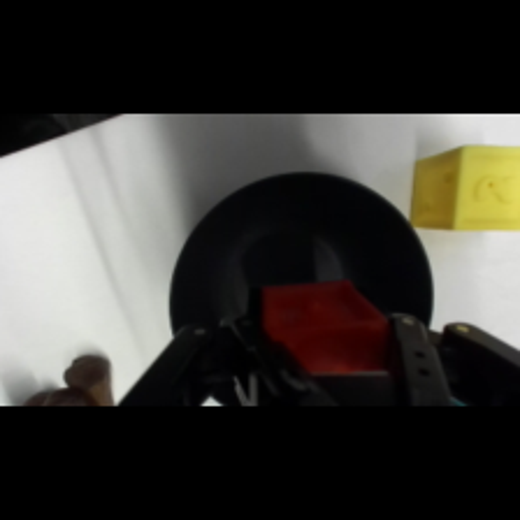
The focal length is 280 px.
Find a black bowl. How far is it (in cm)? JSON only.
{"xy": [295, 228], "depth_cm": 23.8}
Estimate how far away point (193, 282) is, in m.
0.203
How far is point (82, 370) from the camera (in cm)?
23.6
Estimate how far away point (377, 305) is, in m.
0.227
